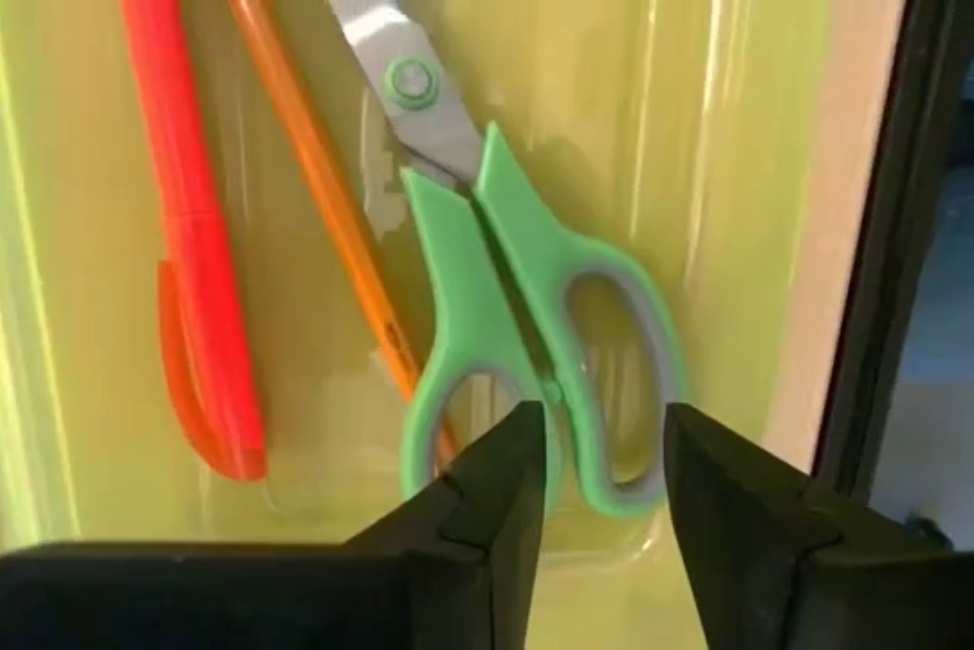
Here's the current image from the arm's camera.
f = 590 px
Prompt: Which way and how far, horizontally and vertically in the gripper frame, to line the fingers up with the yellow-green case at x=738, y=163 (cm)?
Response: The gripper should go 3.6 cm to the right and 4.4 cm up.

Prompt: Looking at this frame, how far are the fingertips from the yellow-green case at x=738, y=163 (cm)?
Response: Close to 8.5 cm.

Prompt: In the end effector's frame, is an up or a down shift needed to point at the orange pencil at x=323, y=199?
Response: In gripper coordinates, the vertical direction toward the orange pencil at x=323, y=199 is up.

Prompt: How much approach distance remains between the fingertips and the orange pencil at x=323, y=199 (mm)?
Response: Approximately 38 mm.

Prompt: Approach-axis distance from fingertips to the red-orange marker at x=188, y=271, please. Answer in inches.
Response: Close to 1.1 in.

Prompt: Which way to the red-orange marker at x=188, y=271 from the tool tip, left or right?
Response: Going by the photo, left.

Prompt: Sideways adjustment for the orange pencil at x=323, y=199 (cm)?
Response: Approximately 6.4 cm to the left.

